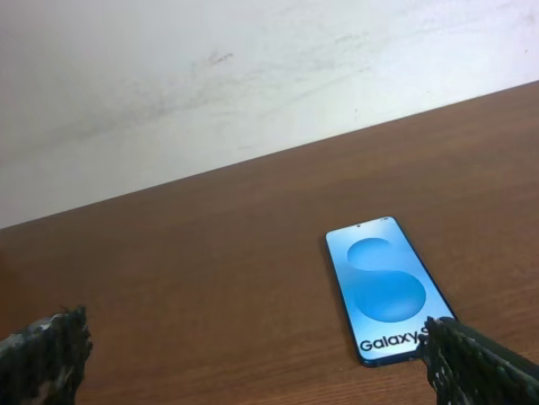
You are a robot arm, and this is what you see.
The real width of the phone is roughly 0.074 m.
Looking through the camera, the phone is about 0.294 m away.
